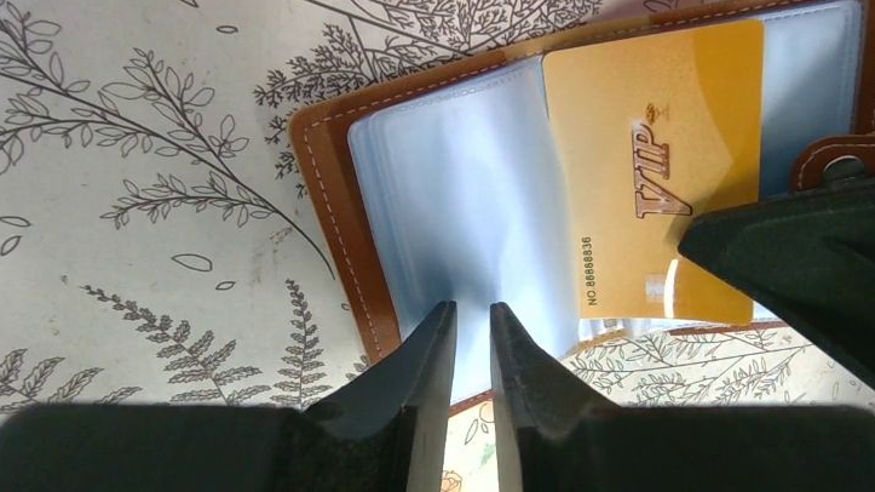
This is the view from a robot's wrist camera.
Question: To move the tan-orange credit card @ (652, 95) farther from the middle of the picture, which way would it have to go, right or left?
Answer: right

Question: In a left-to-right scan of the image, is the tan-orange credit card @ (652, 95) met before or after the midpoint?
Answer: after

